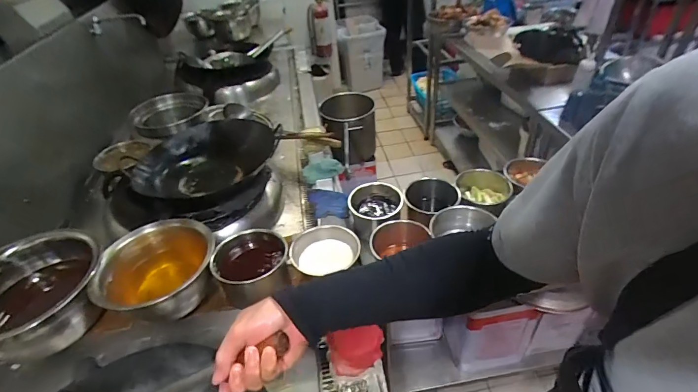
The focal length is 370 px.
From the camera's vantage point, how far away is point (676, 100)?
219mm

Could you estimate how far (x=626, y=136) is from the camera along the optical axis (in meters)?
0.242

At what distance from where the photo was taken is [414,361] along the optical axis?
1211 millimetres

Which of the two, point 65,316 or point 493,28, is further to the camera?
point 493,28

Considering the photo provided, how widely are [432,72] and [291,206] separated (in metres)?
1.476

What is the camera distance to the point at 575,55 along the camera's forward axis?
1.399m

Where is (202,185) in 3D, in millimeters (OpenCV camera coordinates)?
(-518, -38, 1314)

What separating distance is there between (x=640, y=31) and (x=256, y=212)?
237.3 cm

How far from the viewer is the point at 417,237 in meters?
0.975

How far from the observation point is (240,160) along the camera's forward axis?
1.261 m

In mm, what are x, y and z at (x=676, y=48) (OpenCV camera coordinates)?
(1074, -486, 1218)

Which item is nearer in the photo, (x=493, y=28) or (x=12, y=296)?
(x=12, y=296)

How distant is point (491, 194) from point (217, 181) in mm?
903

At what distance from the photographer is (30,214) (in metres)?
1.487

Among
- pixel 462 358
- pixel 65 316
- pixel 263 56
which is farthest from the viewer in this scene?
pixel 263 56

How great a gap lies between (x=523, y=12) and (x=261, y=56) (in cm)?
148.1

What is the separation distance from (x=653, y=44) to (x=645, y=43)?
47 millimetres

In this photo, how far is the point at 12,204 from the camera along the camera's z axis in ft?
4.696

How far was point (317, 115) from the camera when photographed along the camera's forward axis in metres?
1.914

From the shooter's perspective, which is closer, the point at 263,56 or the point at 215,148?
the point at 215,148

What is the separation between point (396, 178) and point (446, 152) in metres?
0.457

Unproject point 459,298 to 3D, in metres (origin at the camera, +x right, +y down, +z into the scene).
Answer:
(0.136, 0.127, 0.457)

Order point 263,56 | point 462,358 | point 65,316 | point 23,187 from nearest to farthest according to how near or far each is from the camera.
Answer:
1. point 65,316
2. point 462,358
3. point 23,187
4. point 263,56
